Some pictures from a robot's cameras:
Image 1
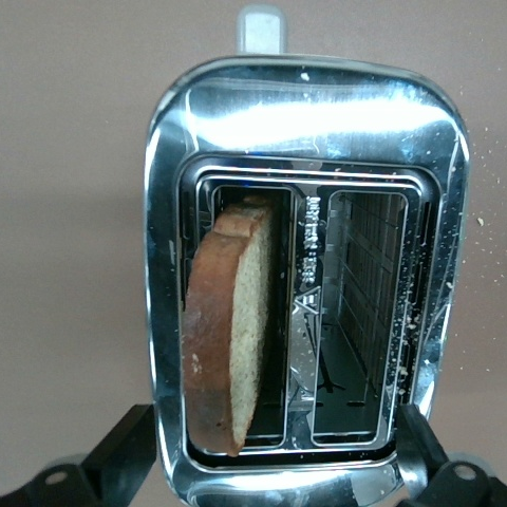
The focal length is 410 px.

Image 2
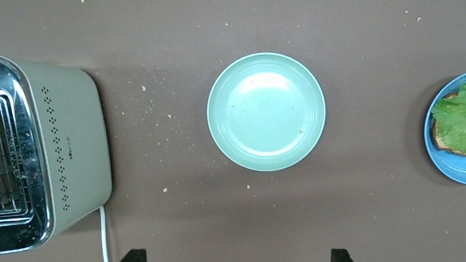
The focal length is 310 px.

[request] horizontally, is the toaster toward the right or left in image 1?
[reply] right
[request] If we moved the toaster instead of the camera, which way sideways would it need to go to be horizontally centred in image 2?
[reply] right
